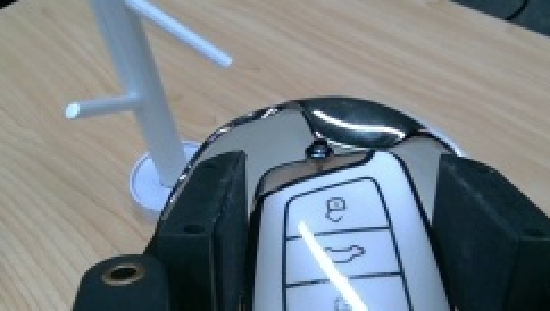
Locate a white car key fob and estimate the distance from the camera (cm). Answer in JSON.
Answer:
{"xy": [344, 289], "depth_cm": 9.1}

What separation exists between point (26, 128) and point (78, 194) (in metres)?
0.089

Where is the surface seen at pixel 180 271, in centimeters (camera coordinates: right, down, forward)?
(-1.4, 1.7, 7.4)

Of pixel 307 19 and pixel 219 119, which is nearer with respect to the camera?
pixel 219 119

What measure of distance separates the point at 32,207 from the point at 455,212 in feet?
0.993

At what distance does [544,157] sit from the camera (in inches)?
12.19

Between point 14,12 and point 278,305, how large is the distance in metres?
0.503

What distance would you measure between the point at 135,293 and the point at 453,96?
0.333m

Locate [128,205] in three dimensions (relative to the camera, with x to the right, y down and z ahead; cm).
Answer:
(-9.3, 3.2, 31.9)

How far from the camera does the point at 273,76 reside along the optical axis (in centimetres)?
39.3

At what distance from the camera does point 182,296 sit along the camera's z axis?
7.5cm

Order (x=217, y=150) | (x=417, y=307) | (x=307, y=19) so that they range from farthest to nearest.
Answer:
(x=307, y=19)
(x=217, y=150)
(x=417, y=307)

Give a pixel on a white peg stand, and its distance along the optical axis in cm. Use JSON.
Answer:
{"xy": [110, 30], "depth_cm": 22.8}

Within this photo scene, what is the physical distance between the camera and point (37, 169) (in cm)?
34.9

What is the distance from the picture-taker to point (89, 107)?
0.220m

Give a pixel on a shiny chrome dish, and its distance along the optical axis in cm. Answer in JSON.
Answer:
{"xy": [321, 119], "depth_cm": 18.5}

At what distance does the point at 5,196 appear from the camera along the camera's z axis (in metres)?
0.335

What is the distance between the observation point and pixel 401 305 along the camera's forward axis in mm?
88

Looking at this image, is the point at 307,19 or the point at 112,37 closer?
the point at 112,37

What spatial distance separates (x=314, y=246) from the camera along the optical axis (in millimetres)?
99
